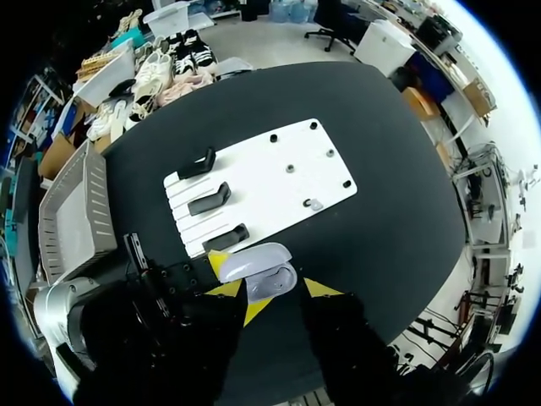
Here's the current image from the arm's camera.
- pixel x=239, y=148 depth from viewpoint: 27.7 centimeters.
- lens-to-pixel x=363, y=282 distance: 27.4 centimeters.
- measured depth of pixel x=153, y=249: 24.9 centimeters.
